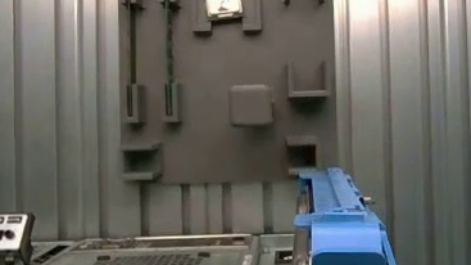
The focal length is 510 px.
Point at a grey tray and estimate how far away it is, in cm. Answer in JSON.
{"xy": [227, 71], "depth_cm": 49.0}
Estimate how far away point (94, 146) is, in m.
0.491
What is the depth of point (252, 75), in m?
0.491
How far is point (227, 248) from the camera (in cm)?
43.4
